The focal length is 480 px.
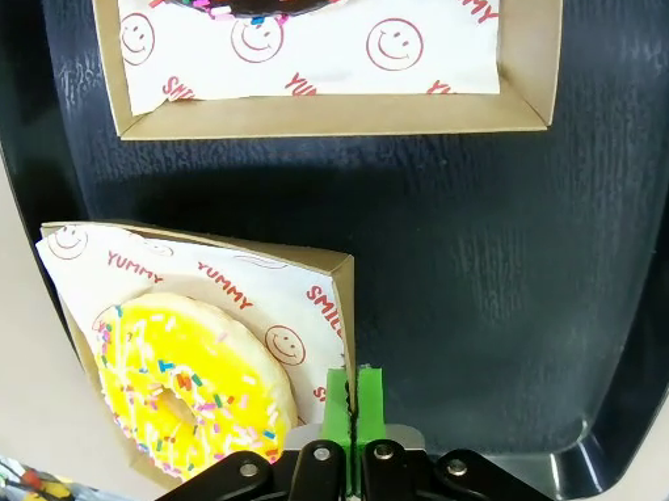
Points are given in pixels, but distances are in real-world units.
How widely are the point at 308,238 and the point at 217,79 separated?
7.2 centimetres

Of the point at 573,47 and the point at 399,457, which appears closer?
the point at 399,457

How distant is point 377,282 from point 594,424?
0.147 meters

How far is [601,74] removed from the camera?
0.139 m

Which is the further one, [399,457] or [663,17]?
[663,17]

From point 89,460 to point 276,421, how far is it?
282mm

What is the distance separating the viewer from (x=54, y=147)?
180 millimetres

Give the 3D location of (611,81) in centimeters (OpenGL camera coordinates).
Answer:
(9.6, 6.0, -13.9)

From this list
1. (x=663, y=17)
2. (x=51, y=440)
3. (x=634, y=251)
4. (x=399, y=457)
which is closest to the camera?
(x=399, y=457)

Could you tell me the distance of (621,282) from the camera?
176 mm

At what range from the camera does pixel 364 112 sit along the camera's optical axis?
0.134m

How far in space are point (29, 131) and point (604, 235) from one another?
0.239 m

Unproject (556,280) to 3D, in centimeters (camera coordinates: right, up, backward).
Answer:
(9.1, -1.2, -18.0)

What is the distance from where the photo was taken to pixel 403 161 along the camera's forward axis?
0.548 ft

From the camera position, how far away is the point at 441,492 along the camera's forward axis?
3.52 inches

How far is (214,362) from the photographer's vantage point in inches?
5.67

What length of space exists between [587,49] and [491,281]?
98mm

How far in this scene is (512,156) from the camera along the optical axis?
0.522 ft

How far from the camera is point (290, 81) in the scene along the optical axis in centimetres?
14.6

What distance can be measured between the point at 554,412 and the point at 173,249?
0.647ft

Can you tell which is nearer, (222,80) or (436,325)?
(222,80)

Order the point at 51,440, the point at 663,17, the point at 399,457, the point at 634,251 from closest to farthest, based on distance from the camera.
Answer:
the point at 399,457 → the point at 663,17 → the point at 634,251 → the point at 51,440

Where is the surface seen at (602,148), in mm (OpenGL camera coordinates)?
(97, 38, -151)
